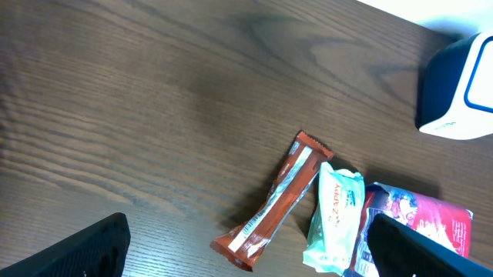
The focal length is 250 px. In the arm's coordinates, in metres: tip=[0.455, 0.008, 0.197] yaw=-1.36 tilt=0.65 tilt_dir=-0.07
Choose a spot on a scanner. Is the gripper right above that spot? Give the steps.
Scanner: pixel (458, 92)
Going straight down, the gripper lands at: (210, 196)
Gap right in the image ≈ 0.286 m
Gap up in the image ≈ 0.125 m
Image right, in the arm's axes = (cos(yaw), sin(yaw)) = (cos(-1.36), sin(-1.36)) = (0.209, -0.978)
Image up, in the arm's axes = (-sin(yaw), cos(yaw)) = (0.978, 0.209)
Move = gap right × image right + gap up × image up = 0.286 × (0.209, -0.978) + 0.125 × (0.978, 0.209) = (0.182, -0.254) m
Goal = tip + move = (0.455, 0.008) + (0.182, -0.254) = (0.637, -0.246) m
Length of the move = √(0.182² + (-0.254)²) = 0.312 m
Lined up (within 0.02 m)? 0.312 ≥ 0.02, so no
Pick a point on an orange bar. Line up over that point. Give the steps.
Orange bar: pixel (273, 203)
Going straight down, the gripper lands at: (210, 196)
Gap right in the image ≈ 0.066 m
Gap up in the image ≈ -0.006 m
Image right, in the arm's axes = (cos(yaw), sin(yaw)) = (cos(-1.36), sin(-1.36)) = (0.209, -0.978)
Image up, in the arm's axes = (-sin(yaw), cos(yaw)) = (0.978, 0.209)
Move = gap right × image right + gap up × image up = 0.066 × (0.209, -0.978) + (-0.006) × (0.978, 0.209) = (0.008, -0.066) m
Goal = tip + move = (0.455, 0.008) + (0.008, -0.066) = (0.463, -0.058) m
Length of the move = √(0.008² + (-0.066)²) = 0.066 m
Lined up to begin with (within 0.02 m)? 0.066 ≥ 0.02, so no
